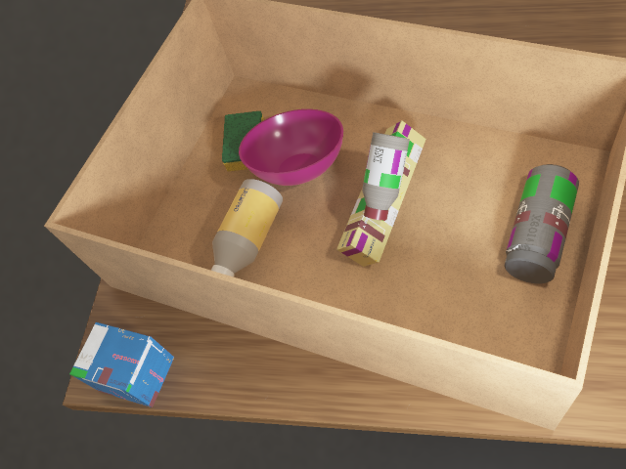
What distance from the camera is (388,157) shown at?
76.8 centimetres

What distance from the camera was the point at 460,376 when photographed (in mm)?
660

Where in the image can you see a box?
[122,363]

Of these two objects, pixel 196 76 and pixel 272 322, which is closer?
pixel 272 322

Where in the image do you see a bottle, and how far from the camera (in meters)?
(245, 227), 0.837 meters

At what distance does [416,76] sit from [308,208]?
23.7 cm

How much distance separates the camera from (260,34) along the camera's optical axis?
0.94 meters

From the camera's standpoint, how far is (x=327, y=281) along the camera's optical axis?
0.84m

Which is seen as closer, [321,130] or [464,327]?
[464,327]

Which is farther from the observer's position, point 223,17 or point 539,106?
point 223,17

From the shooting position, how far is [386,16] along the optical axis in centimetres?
106.3

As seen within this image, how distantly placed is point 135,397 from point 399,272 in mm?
356

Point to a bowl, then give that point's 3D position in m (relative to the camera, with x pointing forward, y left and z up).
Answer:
(292,147), at (0.944, 0.029, 0.128)

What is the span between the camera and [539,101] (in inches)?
32.69

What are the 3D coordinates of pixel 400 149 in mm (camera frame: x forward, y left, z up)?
(770, -106, 102)

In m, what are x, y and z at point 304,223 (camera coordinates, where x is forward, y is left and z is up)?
(0.891, 0.011, 0.016)

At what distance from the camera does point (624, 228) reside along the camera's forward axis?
805mm

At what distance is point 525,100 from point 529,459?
82.9cm

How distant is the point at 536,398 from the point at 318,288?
12.41 inches

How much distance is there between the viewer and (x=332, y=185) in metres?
0.91
